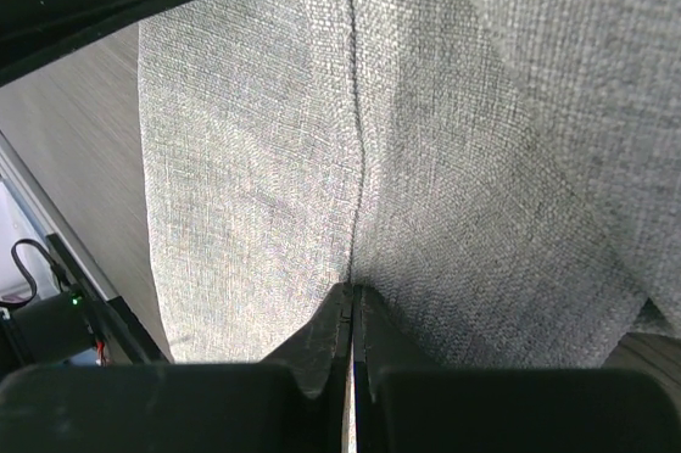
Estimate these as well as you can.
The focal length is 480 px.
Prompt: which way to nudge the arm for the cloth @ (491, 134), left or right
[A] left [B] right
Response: [B]

